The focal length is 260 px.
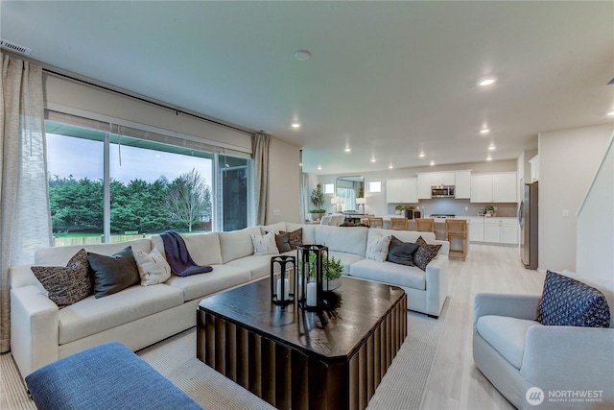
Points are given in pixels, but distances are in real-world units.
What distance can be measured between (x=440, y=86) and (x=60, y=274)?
420cm

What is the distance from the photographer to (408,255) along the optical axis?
351 cm

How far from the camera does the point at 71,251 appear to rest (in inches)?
97.2

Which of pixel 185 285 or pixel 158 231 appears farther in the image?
pixel 158 231

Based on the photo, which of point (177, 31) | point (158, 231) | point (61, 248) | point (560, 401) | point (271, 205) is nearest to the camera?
point (560, 401)

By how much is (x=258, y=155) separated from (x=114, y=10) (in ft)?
10.9

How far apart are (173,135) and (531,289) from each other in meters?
5.95

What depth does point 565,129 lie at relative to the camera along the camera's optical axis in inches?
182

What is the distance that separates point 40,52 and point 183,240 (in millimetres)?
2264

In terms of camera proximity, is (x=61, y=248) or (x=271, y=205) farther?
(x=271, y=205)

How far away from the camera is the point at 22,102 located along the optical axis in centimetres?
241

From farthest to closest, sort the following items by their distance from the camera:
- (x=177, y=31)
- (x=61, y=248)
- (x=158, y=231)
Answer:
(x=158, y=231), (x=61, y=248), (x=177, y=31)

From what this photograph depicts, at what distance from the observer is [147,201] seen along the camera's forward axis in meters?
3.63

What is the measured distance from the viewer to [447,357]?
88.7 inches

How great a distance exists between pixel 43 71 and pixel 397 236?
183 inches

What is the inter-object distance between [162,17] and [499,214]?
990 cm

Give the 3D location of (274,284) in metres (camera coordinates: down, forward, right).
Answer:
(0.76, 2.44, -0.31)

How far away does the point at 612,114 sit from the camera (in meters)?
3.87

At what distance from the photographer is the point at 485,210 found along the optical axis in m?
8.37

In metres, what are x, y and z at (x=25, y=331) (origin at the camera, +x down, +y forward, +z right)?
(0.91, 1.84, -2.03)

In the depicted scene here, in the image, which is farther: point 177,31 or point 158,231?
point 158,231

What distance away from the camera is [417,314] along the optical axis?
124 inches

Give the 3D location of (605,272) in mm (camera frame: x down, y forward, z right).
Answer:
(710, 2699, 3158)
